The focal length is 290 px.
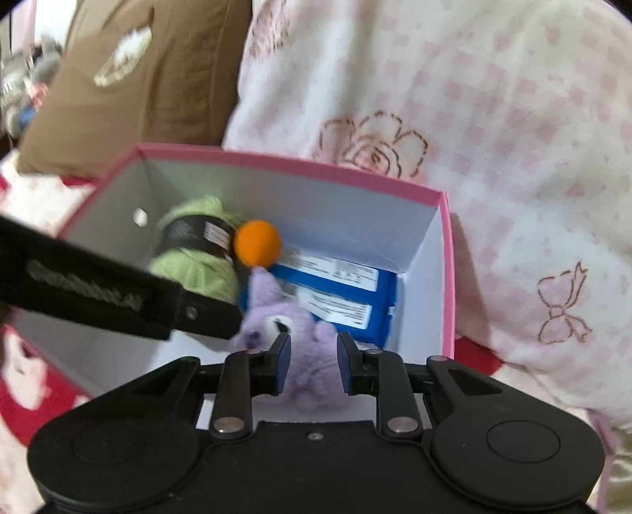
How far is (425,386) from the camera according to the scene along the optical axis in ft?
0.274

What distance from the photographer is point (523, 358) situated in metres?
0.206

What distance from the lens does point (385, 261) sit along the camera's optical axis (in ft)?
0.881

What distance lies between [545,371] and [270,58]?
389 millimetres

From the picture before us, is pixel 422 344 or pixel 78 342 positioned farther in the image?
pixel 78 342

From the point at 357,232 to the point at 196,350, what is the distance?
0.171 m

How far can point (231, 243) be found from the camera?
23.5 centimetres

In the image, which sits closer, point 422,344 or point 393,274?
point 422,344

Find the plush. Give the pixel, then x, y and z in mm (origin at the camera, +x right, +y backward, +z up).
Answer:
(312, 368), at (-2, -195, -65)

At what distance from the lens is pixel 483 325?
227 mm

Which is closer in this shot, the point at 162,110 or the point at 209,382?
the point at 209,382

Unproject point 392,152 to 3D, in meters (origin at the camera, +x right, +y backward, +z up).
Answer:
(0.064, -0.221, 0.099)

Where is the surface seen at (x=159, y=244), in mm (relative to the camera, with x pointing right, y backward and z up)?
(-124, -212, 23)

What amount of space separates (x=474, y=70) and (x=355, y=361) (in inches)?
8.57

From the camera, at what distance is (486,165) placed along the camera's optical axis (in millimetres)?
189

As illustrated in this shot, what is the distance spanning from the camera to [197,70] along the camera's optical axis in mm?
264

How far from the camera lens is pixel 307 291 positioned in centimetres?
24.1

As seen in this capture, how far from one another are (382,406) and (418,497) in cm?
2.9
